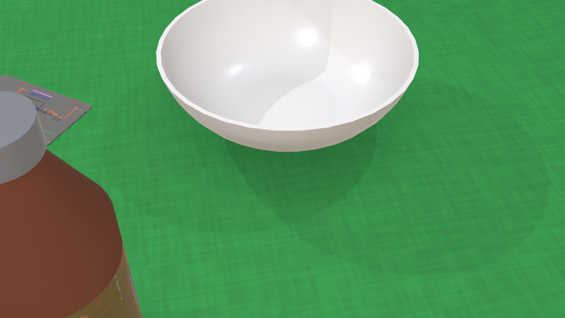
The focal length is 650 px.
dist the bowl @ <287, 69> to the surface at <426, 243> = 18 cm
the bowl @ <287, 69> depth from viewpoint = 49 cm
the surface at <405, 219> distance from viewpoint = 39 cm
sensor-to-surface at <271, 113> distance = 46 cm
